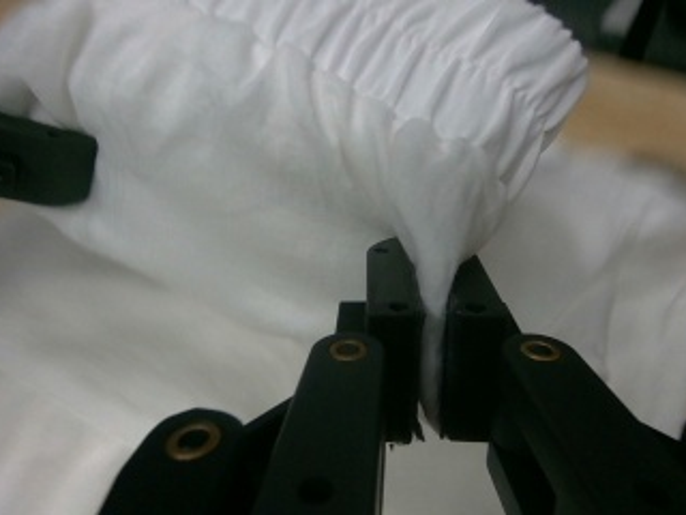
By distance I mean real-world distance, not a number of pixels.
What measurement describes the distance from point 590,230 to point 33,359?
10.50 inches

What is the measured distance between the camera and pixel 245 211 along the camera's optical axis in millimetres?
124

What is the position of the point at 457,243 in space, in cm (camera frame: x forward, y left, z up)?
(8.9, -2.2, 0.3)

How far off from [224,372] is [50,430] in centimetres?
7.5

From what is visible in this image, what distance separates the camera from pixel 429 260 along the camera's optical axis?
89mm

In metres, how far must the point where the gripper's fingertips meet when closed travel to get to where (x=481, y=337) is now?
0.039

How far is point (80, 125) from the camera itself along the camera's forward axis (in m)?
0.131

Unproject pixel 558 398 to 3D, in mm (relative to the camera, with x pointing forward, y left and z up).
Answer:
(59, -28, -18)

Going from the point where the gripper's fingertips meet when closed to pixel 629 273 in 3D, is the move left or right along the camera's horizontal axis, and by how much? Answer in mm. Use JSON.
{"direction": "right", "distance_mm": 114}

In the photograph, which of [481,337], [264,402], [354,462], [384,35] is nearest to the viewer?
[354,462]

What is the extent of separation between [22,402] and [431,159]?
215 mm

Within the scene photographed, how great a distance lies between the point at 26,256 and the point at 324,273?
0.213 metres

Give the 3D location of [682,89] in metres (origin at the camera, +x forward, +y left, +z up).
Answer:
(0.262, -0.201, 0.100)

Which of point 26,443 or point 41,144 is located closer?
point 41,144

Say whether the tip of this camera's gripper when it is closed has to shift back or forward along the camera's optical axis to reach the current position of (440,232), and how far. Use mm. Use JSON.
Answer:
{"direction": "back", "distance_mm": 23}

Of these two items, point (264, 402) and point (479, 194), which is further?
point (264, 402)

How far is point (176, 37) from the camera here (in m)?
0.113

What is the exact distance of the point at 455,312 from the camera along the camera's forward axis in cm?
7.6

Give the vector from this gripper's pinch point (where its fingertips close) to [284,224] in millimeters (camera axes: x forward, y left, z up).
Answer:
(8, 30, 15)

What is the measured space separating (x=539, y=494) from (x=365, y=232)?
6.5 cm

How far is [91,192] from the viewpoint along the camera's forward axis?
0.136 m

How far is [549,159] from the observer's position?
24.4 cm

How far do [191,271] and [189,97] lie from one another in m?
0.051

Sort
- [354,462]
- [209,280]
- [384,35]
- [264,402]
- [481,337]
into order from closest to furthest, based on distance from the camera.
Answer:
[354,462]
[481,337]
[384,35]
[209,280]
[264,402]

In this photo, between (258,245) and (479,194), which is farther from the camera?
(258,245)

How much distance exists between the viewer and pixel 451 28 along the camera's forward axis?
102mm

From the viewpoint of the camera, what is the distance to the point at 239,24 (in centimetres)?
11.3
